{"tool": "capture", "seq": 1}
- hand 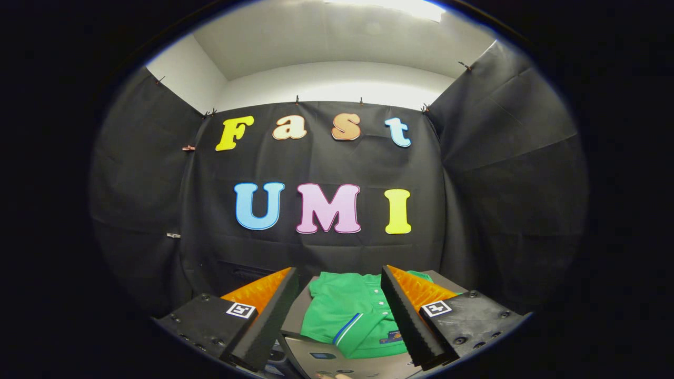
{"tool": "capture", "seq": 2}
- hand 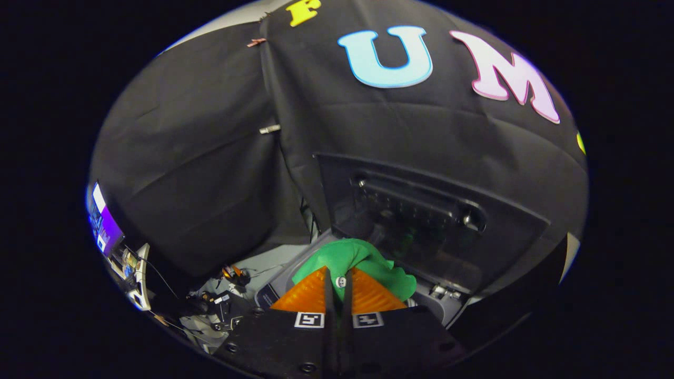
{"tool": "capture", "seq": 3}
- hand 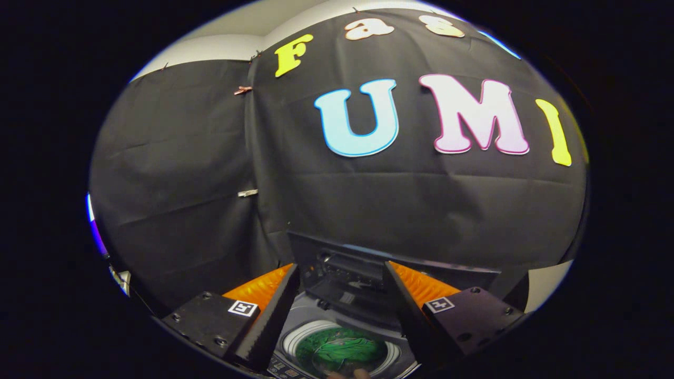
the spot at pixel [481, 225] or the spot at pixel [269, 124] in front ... the spot at pixel [481, 225]
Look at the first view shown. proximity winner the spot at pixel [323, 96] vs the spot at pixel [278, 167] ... the spot at pixel [278, 167]
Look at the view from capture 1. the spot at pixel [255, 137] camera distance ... 103.2 cm
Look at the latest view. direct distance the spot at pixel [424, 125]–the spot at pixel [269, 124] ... 72.5 cm
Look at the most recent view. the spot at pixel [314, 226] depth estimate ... 77.2 cm
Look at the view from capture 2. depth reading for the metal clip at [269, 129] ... 78.2 cm
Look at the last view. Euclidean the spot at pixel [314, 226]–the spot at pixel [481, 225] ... 68.4 cm
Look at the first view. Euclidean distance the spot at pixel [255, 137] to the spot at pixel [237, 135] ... 17.6 cm
